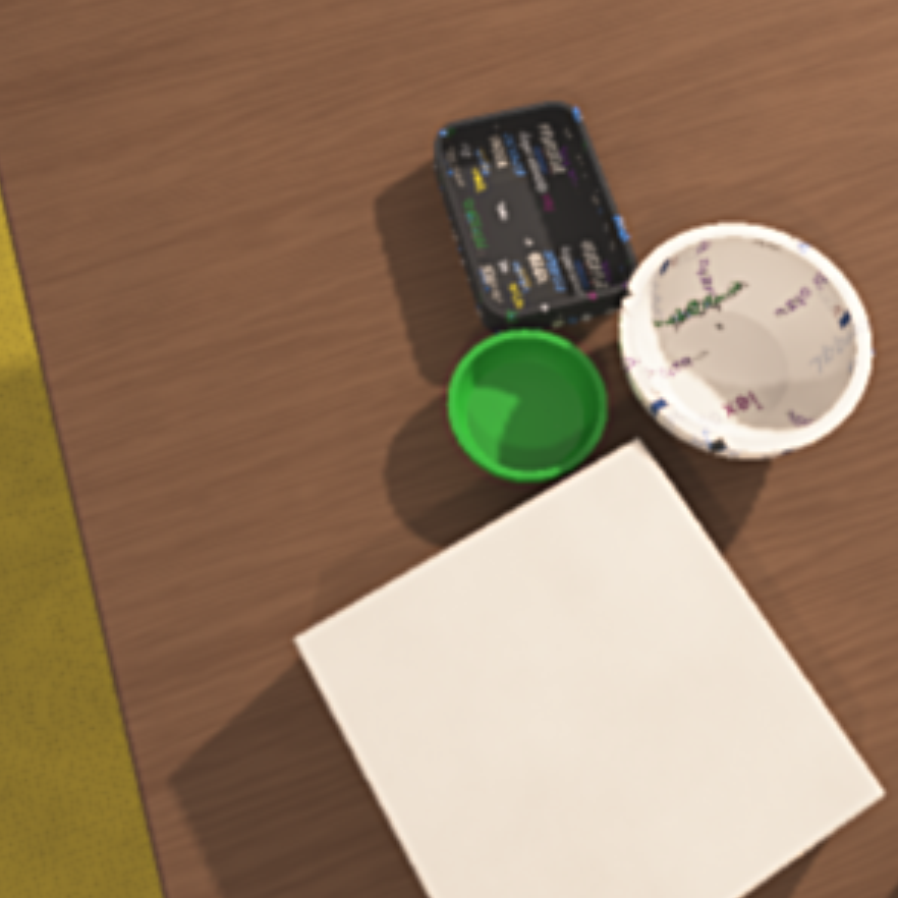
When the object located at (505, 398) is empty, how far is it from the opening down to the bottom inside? around 1.3 cm
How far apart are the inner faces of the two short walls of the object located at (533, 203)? around 8.7 cm
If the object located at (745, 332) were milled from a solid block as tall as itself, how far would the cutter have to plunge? around 3.1 cm
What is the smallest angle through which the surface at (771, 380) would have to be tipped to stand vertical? around 88°
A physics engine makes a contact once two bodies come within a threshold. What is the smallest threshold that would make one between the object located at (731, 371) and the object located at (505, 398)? around 1.0 cm
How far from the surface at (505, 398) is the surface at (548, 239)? around 7.3 cm
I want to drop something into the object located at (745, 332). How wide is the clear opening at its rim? around 8.0 cm
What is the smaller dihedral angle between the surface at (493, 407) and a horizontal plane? around 0°
